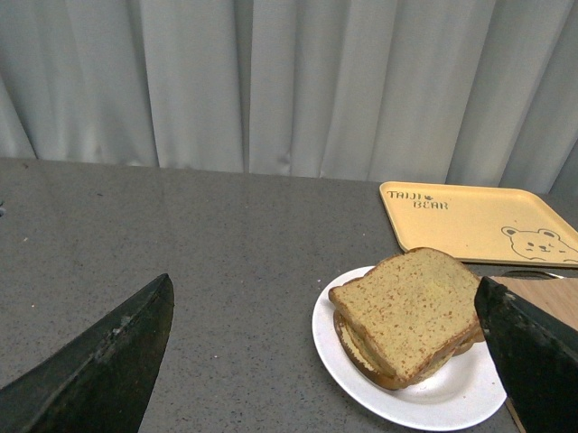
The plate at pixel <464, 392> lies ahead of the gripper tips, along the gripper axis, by 133 millimeters.
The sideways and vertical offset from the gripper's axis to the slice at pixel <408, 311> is 110 millimeters to the right and 190 millimeters down.
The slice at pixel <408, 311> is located 288 millimeters from the end effector's fingertips.
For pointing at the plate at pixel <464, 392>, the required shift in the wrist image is down.
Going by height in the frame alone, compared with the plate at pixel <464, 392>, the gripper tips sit higher.
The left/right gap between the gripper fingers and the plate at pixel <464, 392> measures 157 millimeters to the right.
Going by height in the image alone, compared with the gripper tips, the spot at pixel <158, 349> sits lower.
